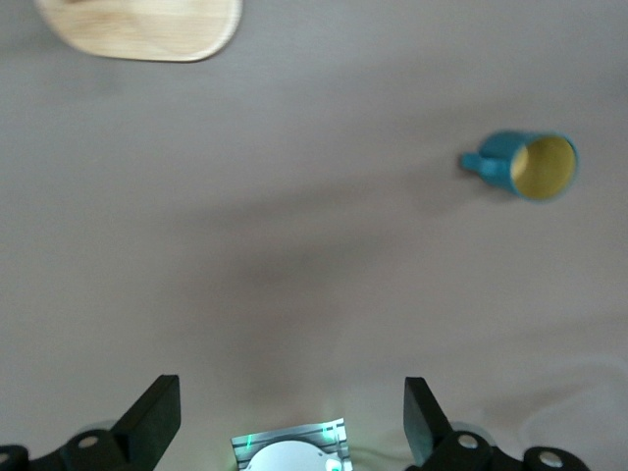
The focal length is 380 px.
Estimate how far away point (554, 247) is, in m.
0.57
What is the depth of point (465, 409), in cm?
66.7
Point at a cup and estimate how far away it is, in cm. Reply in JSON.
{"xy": [533, 166], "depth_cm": 50.0}
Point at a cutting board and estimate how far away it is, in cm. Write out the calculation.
Location: (144, 29)
Endpoints: (55, 30), (235, 30)
Size in pixels = 235 - 55 = 180 px
Physical size ≈ 20.1 cm
Depth = focal length · physical size / size in pixels = 380 · 20.1 / 180 = 42.4 cm
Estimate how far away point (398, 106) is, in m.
0.49
